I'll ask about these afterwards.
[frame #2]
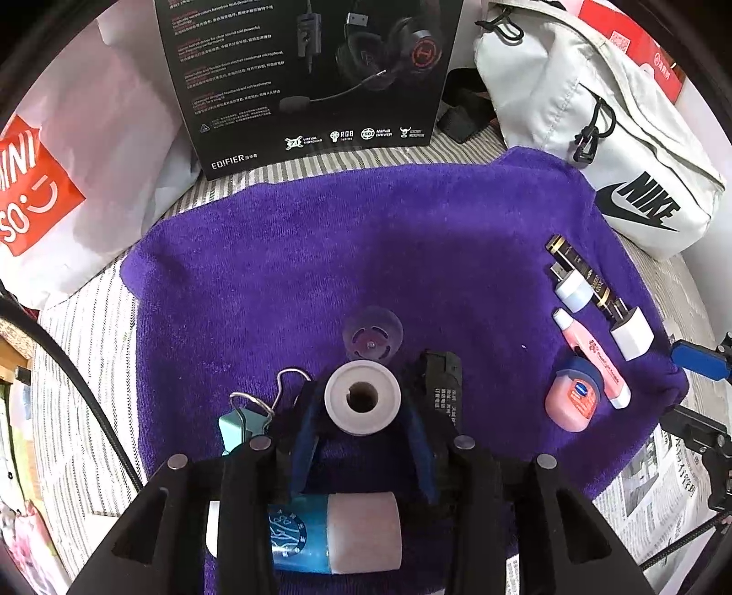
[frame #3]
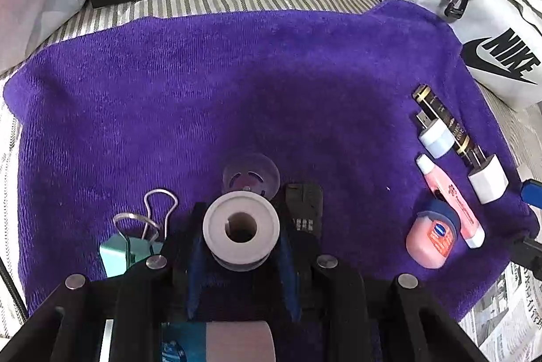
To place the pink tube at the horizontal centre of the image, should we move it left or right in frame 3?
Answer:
left
